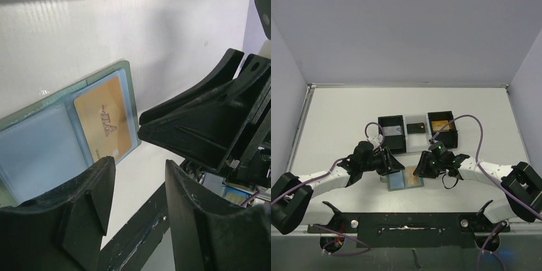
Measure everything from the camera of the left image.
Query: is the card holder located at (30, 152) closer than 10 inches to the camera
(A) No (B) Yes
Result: B
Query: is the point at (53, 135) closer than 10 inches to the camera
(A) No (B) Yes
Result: B
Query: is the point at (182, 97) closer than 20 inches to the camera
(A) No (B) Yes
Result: B
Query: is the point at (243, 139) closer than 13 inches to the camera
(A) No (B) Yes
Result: B
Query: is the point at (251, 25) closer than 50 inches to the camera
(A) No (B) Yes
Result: B
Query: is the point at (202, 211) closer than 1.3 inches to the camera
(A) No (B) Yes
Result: A
